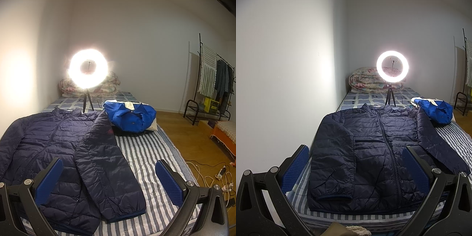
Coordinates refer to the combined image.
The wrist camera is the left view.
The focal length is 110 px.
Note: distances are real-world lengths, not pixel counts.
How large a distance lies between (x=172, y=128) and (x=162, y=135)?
96.5 cm

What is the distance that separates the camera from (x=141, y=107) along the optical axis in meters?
0.617

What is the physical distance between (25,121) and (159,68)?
1988 mm

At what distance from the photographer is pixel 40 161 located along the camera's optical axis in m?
0.291

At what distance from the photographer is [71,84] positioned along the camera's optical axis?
1.262 metres

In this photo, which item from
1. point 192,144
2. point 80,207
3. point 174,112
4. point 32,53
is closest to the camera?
point 80,207

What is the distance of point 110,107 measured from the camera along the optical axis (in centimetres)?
63.6

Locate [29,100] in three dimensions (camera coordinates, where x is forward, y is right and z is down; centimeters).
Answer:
(77.9, -80.7, -17.7)

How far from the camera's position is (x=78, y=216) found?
181mm

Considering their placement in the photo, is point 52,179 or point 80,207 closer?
point 52,179

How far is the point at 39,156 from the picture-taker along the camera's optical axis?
0.998 feet

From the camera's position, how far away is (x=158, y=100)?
1963 mm

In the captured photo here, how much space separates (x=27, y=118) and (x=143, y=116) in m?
0.761

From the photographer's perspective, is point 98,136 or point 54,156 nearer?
point 54,156

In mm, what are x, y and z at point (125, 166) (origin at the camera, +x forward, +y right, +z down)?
(365, 28, 170)

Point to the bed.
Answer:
(153, 154)

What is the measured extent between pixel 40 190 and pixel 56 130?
0.524 m

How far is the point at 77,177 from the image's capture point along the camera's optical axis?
0.293 m
